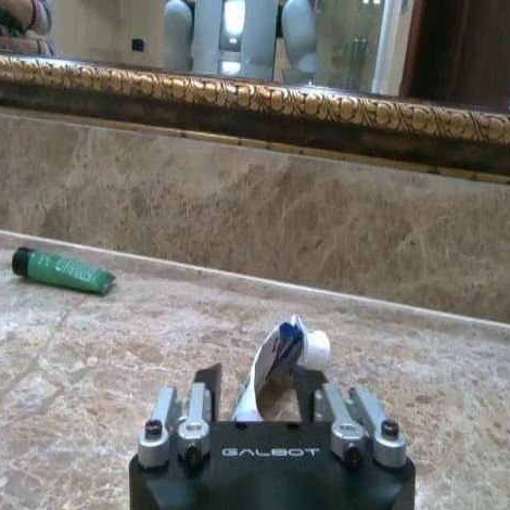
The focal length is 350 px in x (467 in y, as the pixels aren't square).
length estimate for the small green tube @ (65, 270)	10 cm
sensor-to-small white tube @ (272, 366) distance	27 cm
